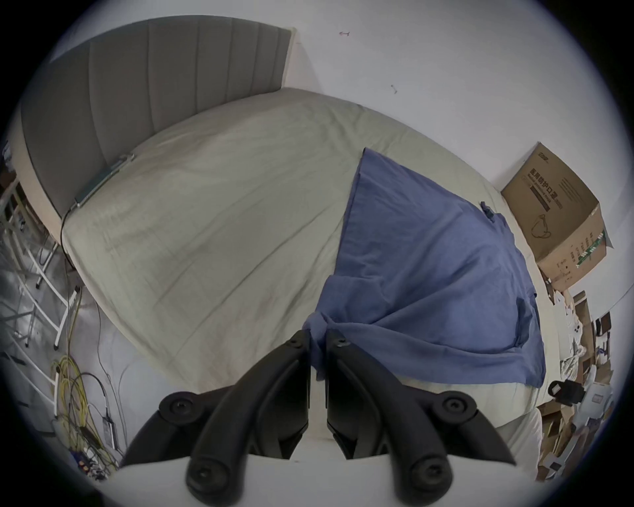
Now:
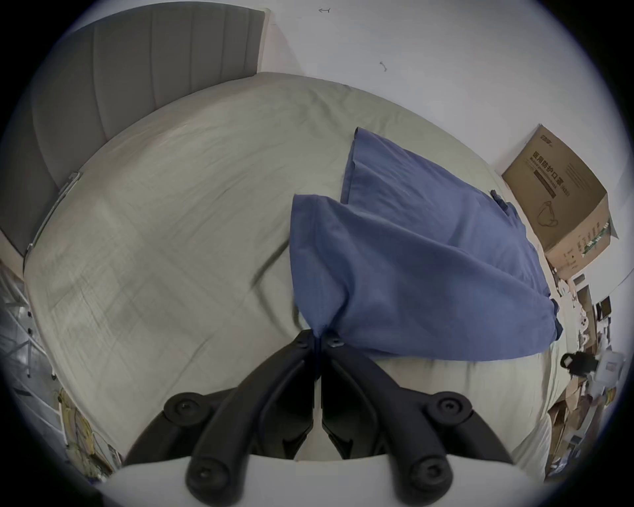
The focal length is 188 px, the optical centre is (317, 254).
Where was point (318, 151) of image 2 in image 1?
[335, 164]
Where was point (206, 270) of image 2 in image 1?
[265, 226]
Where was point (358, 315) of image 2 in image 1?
[355, 261]
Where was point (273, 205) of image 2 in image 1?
[306, 196]
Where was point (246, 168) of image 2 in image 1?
[286, 172]
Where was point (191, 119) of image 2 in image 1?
[235, 128]
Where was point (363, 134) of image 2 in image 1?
[369, 153]
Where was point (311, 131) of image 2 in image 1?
[330, 149]
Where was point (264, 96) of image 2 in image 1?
[291, 115]
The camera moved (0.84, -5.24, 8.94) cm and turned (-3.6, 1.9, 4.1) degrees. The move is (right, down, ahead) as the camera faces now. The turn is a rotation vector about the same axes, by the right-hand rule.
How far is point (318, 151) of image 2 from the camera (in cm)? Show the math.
Same point in image 1: (335, 164)
Lens distortion: too large to triangulate
Estimated depth: about 22.4 cm
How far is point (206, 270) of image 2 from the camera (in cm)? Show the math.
Same point in image 1: (265, 226)
Lens distortion: too large to triangulate
Estimated depth: about 11.8 cm
